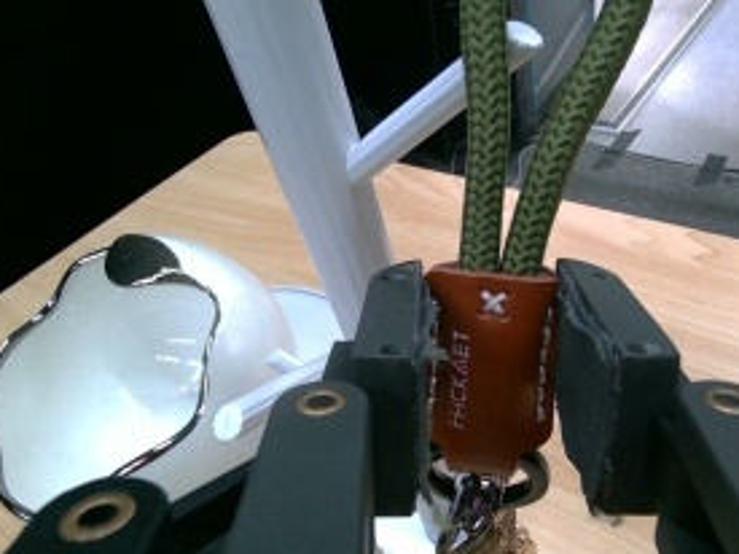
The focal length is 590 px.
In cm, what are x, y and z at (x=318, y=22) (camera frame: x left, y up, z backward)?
(0.9, 4.9, -11.4)

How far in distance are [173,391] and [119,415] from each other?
0.102 feet

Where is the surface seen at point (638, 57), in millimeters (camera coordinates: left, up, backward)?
(-905, 739, -1868)

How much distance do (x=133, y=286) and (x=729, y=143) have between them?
1.62 metres

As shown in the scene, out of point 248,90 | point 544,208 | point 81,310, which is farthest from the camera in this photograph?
point 81,310

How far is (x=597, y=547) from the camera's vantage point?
231mm

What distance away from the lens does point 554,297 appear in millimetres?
88

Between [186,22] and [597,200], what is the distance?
3.223 feet

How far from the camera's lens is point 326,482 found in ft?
0.19

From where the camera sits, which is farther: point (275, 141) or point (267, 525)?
point (275, 141)

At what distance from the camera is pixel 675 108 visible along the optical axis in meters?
1.61

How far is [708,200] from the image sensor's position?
1.30m

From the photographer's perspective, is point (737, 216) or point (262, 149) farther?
point (737, 216)

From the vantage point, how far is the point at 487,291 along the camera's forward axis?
87 millimetres

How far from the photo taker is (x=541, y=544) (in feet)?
0.78

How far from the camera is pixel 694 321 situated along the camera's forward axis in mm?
297

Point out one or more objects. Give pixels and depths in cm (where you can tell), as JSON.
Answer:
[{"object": "slanted peg", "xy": [436, 90]}, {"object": "post", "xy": [288, 106], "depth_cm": 11.8}]

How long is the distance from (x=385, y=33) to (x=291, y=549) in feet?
4.26
